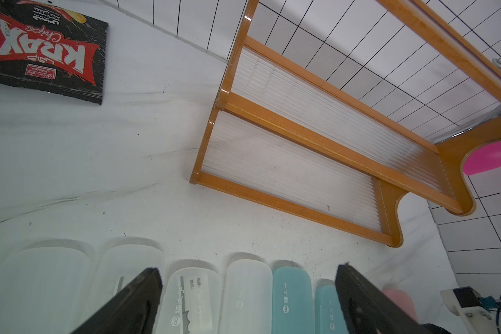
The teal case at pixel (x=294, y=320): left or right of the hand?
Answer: right
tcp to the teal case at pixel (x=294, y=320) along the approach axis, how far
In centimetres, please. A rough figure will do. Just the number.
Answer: 10
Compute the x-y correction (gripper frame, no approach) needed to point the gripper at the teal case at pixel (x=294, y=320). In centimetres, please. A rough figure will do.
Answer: right 8, down 25
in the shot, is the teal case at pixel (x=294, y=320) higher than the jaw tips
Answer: no
